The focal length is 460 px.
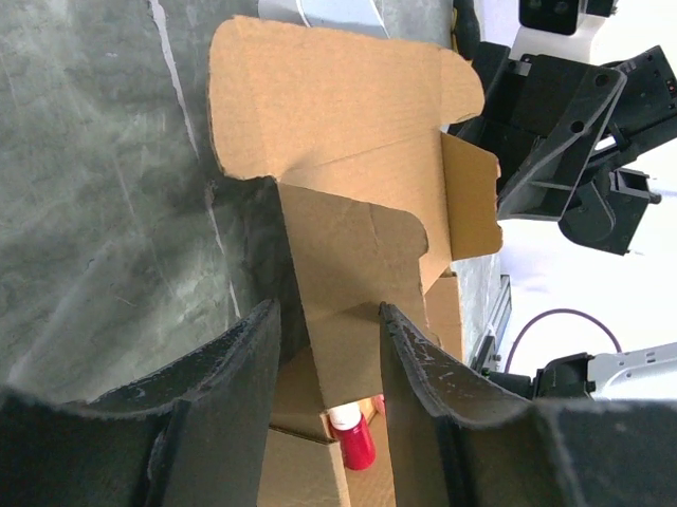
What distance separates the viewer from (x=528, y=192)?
0.946 feet

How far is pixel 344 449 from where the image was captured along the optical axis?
26.2 cm

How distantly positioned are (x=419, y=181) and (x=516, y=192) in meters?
0.068

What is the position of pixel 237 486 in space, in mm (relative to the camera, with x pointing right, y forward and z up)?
(-20, 90, -46)

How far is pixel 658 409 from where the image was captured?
0.108ft

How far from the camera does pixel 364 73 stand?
0.199m

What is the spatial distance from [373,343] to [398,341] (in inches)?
2.42

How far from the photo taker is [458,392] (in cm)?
7.5

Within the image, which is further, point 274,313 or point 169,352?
point 169,352

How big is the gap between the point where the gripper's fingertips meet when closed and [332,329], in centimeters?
1.6

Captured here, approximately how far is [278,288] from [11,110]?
13.2 cm

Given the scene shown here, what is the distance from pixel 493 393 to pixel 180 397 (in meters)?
0.051

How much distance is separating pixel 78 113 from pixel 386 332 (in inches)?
4.46

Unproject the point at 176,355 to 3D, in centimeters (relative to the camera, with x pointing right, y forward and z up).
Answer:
(-6.1, 17.3, -3.8)

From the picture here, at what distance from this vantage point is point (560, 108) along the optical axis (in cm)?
30.4

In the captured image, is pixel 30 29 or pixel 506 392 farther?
pixel 30 29

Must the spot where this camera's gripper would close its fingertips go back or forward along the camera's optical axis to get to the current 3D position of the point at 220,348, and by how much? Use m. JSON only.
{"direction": "back", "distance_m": 0.049}

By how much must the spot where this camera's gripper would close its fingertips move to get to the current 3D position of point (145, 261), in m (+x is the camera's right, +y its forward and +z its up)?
(-0.065, 0.012, 0.016)

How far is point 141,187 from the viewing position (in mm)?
160

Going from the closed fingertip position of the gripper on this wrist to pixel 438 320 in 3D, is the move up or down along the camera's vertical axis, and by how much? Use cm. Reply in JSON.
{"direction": "down", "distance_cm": 3.1}

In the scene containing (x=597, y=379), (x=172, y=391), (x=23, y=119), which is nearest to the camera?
(x=172, y=391)

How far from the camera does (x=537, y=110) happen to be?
0.312 metres

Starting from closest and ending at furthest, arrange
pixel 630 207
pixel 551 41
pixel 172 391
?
pixel 172 391
pixel 551 41
pixel 630 207

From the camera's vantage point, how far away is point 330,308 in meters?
0.160

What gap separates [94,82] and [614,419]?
162 millimetres

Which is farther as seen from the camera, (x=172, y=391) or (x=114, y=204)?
(x=114, y=204)

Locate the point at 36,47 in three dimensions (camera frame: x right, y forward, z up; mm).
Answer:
(-85, 129, 58)
